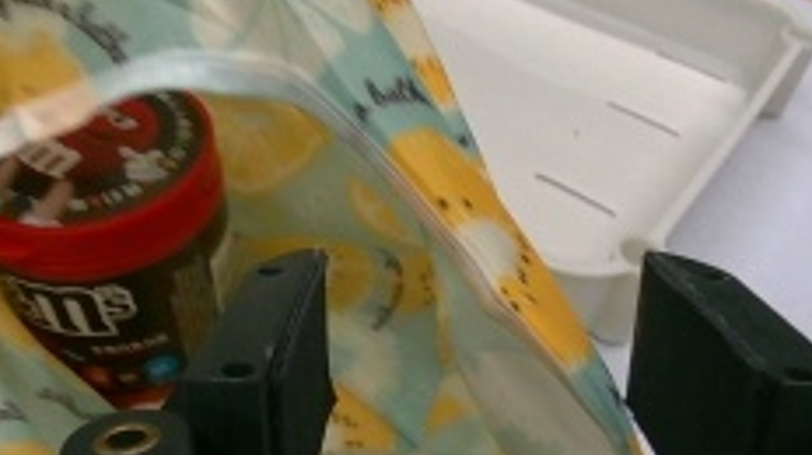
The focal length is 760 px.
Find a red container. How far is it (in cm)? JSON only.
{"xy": [92, 215], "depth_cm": 16.7}
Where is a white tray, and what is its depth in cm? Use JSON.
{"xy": [621, 64], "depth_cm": 35.4}
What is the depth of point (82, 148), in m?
0.180
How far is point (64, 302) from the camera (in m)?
0.174
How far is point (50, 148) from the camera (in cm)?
18.0
